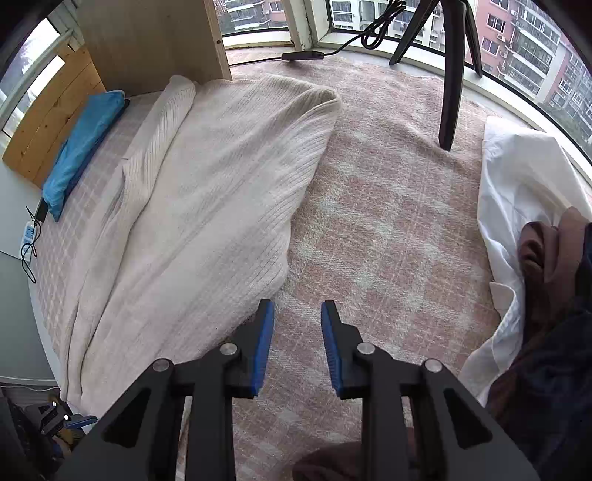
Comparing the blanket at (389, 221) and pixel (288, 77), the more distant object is pixel (288, 77).
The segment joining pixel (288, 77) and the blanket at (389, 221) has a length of 227 millimeters.
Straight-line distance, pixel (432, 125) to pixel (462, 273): 146 millimeters.
